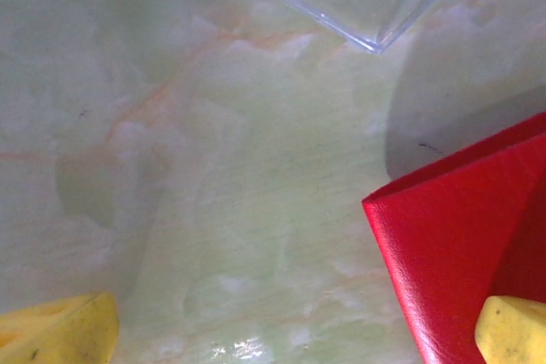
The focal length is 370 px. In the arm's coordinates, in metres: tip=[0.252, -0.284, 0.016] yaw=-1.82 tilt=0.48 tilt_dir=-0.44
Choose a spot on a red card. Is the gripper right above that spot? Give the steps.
Red card: at (496, 218)
Going straight down, the gripper lands at: (297, 283)
Error right in the image ≈ 0.046 m
Error up in the image ≈ 0.020 m
Image right, in the arm's axes = (cos(yaw), sin(yaw)) = (cos(-1.82), sin(-1.82)) = (-0.247, -0.969)
Image up, in the arm's axes = (-sin(yaw), cos(yaw)) = (0.969, -0.247)
Move = error right × image right + error up × image up = 0.046 × (-0.247, -0.969) + 0.020 × (0.969, -0.247) = (0.008, -0.050) m
Goal = tip + move = (0.252, -0.284) + (0.008, -0.050) = (0.260, -0.334) m
Length of the move = √(0.008² + (-0.050)²) = 0.051 m
Lined up (within 0.02 m)? 0.051 ≥ 0.02, so no
